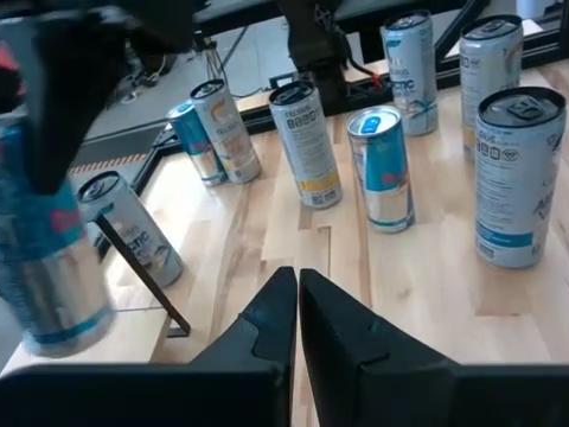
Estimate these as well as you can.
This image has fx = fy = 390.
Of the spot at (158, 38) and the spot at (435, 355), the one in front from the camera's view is the spot at (435, 355).
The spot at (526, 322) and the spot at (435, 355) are 32.7 centimeters apart.
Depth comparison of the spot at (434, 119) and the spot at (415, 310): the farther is the spot at (434, 119).
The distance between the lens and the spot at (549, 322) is 32.3 centimeters.
